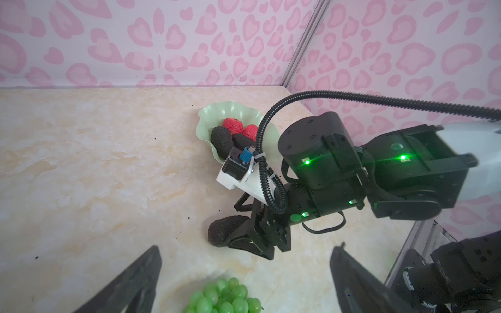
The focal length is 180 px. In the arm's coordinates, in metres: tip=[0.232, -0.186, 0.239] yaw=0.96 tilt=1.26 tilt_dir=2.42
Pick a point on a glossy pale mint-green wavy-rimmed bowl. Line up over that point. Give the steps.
Glossy pale mint-green wavy-rimmed bowl: pixel (213, 114)
Spot straight below the gripper: (197, 303)
Error right in the picture ≈ -0.023 m, ignoring height (the point only appears right of the landing spot because of the viewpoint)
Error up in the picture ≈ 0.373 m
Picture right, in the arm's axes = (cos(yaw), sin(yaw)) = (cos(0.96), sin(0.96)) = (0.574, 0.819)
Picture up, in the arm's axes = (-sin(yaw), cos(yaw)) = (-0.819, 0.574)
Move = error right · picture right + error up · picture up = -0.023 · (0.574, 0.819) + 0.373 · (-0.819, 0.574) = (-0.319, 0.195) m
New position = tip + move = (0.232, -0.186) + (-0.319, 0.195) = (-0.087, 0.009) m
Distance to move = √((-0.319)² + 0.195²) = 0.374 m
Lined up to begin with (within 0.02 m)? 0.374 ≥ 0.02, so no
